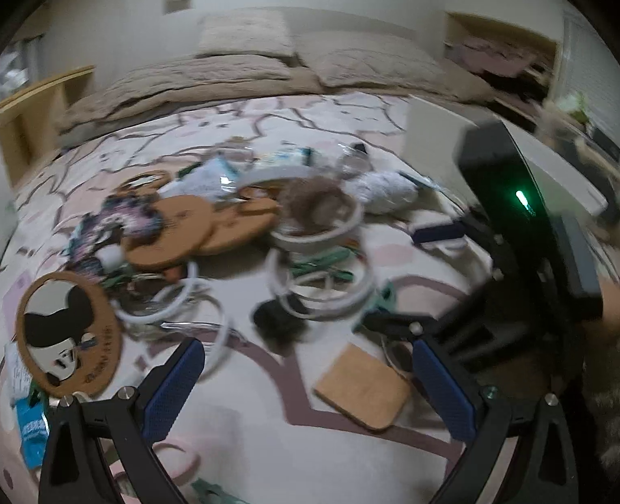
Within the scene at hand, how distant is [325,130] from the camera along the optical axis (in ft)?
1.468

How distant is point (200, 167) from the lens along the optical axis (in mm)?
264

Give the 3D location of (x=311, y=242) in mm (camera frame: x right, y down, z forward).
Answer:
(1, -7, 192)

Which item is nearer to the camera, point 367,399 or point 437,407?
point 437,407

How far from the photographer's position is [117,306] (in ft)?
0.479

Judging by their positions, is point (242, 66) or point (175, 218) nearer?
point (175, 218)

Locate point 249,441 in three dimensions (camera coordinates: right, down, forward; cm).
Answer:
(-3.6, 11.1, 11.3)

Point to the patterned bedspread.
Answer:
(268, 416)

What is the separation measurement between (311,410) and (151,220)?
0.197 m

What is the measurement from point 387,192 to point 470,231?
9.1cm

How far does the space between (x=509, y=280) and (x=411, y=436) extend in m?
0.112

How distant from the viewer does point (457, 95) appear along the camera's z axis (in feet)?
2.762

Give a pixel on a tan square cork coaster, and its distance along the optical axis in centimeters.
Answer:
(362, 386), 13.4 centimeters

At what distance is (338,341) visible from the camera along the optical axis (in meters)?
0.164

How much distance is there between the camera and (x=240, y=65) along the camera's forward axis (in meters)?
0.632

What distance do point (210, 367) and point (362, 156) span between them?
281mm

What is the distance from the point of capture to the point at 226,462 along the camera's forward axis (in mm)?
101

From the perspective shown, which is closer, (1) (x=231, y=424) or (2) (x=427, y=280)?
(1) (x=231, y=424)

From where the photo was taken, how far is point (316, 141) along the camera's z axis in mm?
401
